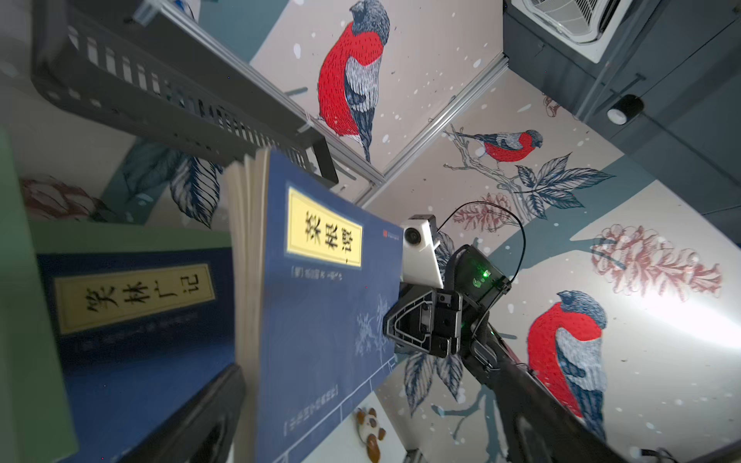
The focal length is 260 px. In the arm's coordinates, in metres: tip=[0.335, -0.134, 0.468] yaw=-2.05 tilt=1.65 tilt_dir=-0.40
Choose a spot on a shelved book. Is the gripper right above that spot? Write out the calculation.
Shelved book: pixel (317, 254)
Where the gripper would land: (289, 440)
Offset right in the image: about -0.032 m, after correcting for the viewing angle (in raw pixels, the point is right of the landing spot)
Offset up in the image: about 0.052 m
Image right, in the arm's axes = (cos(yaw), sin(yaw)) = (cos(-2.05), sin(-2.05)) = (-0.461, -0.887)
Image up, in the arm's axes = (-sin(yaw), cos(yaw)) = (0.887, -0.461)
Move = offset right * image right + offset up * image up = -0.032 * (-0.461, -0.887) + 0.052 * (0.887, -0.461) = (0.061, 0.004) m
Target = tip + move = (0.335, -0.134) + (0.061, 0.004) = (0.396, -0.130) m
Distance to move = sqrt(0.061^2 + 0.004^2) = 0.061 m
Lined up (within 0.02 m)? 0.061 >= 0.02, so no
